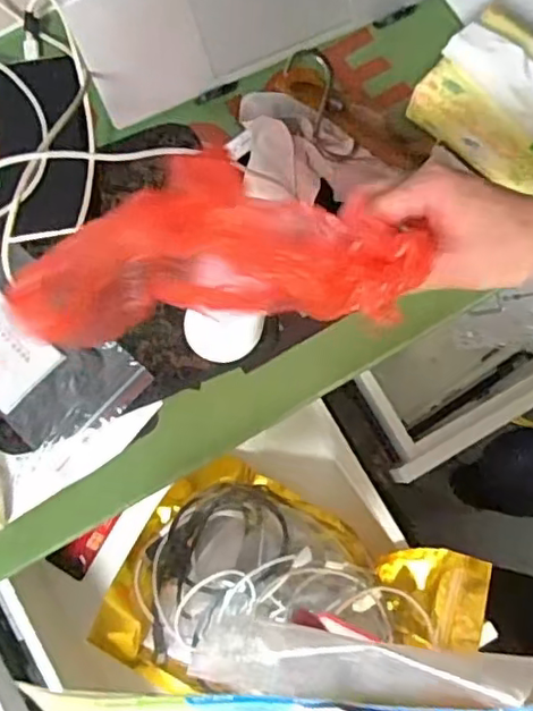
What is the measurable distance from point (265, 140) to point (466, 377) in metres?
0.28

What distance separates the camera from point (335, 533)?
0.56 m

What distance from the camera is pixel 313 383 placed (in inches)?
21.02

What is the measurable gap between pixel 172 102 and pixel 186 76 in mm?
23

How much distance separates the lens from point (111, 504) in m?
0.52

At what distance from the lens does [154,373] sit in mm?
525

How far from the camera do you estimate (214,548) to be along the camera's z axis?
59.1 centimetres

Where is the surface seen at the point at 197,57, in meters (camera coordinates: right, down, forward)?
(-0.055, -0.238, 0.556)

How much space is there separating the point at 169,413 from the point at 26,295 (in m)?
0.23

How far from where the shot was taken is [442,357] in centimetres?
63.2

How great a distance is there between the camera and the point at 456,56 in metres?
0.52

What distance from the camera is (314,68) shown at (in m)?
0.58

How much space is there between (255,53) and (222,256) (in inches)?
11.37

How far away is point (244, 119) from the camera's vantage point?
1.862 ft

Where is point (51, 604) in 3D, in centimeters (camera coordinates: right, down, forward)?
(-18.3, 21.2, 59.1)

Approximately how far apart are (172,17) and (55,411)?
1.027ft

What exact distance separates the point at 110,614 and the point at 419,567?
0.26 meters

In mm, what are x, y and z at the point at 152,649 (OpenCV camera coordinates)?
(-95, 244, 576)
